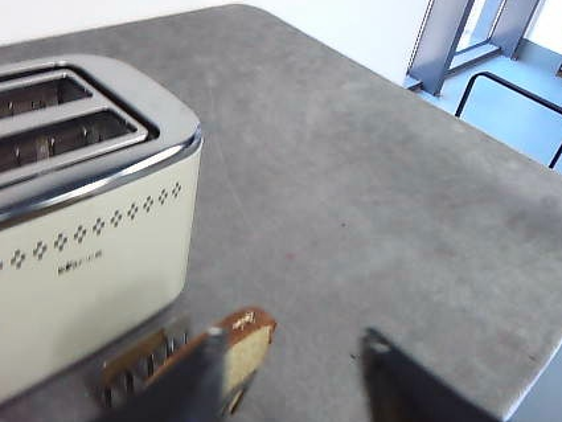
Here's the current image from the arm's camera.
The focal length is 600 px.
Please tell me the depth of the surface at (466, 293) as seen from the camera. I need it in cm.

Roughly 62.2 centimeters

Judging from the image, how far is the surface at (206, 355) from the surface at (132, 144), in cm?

Roughly 31.7 centimeters

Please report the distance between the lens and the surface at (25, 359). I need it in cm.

Roughly 41.1 centimeters

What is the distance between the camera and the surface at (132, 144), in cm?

Roughly 41.2 centimeters

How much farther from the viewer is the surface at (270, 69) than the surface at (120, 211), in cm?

Roughly 55.2 centimeters

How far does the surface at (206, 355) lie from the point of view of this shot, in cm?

Roughly 11.6 centimeters

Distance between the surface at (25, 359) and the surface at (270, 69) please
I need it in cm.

Roughly 64.5 centimeters

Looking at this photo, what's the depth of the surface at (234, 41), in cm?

Roughly 100.2 centimeters

